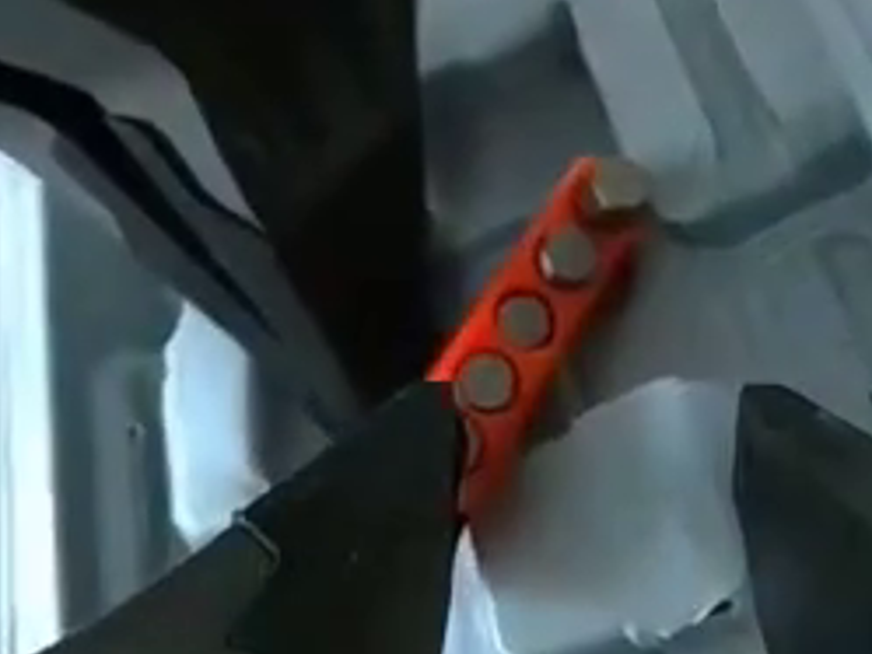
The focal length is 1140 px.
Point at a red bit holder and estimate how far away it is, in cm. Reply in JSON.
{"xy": [562, 274], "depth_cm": 12.2}
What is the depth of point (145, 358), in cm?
15.8
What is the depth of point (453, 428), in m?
0.098
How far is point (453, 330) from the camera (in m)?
0.134
